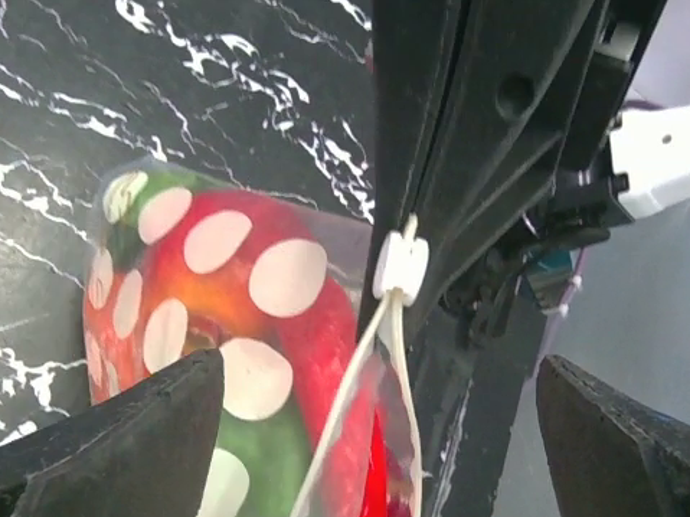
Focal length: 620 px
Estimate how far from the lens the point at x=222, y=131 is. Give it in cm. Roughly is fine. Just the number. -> 44
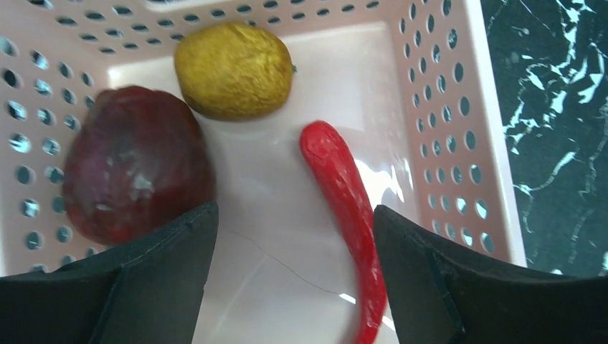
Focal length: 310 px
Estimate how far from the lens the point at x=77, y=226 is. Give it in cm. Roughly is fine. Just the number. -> 14
